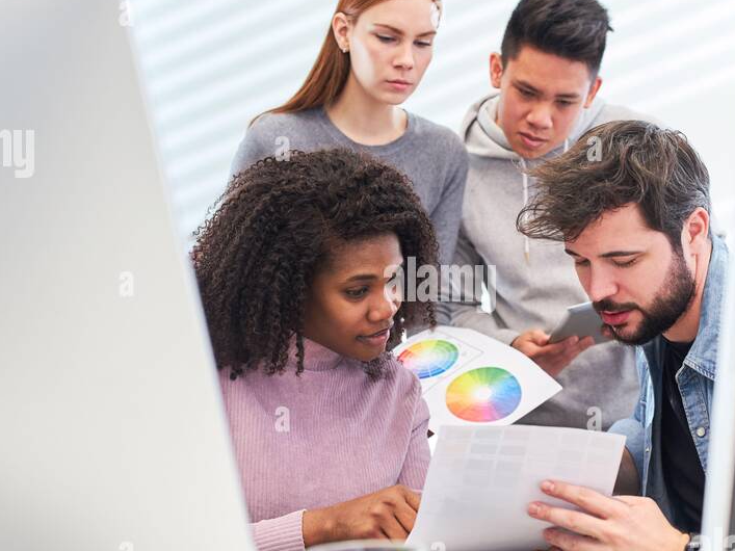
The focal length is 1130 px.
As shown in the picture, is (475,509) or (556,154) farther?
(556,154)

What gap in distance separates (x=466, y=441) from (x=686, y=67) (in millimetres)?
2083

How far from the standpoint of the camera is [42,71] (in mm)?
716

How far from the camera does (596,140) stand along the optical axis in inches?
89.3

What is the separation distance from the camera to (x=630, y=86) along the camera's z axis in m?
3.08

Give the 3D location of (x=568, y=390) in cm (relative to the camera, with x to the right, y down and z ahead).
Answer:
(47, 27, 262)

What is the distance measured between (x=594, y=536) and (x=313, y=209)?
0.84m

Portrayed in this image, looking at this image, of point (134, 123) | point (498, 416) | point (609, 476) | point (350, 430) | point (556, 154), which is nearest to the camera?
point (134, 123)

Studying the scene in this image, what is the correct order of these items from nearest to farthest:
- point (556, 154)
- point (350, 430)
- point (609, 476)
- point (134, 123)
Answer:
point (134, 123) → point (609, 476) → point (350, 430) → point (556, 154)

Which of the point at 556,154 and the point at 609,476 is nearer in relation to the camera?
the point at 609,476

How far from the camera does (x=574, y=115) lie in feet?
9.19

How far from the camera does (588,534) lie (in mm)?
1327

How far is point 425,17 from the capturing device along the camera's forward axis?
9.73ft

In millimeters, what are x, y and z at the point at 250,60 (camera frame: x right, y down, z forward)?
(-331, -608, 3278)

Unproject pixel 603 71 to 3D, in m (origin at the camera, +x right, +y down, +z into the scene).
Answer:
(0.65, -0.56, 3.09)

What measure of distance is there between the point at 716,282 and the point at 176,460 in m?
1.53

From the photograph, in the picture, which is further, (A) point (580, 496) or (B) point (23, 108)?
(A) point (580, 496)

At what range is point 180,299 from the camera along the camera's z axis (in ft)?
2.21

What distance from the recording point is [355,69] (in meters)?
2.93

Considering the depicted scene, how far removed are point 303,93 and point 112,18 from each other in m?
2.33

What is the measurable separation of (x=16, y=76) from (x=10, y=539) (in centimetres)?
33

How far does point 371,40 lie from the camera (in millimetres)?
2960

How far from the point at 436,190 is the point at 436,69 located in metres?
0.45
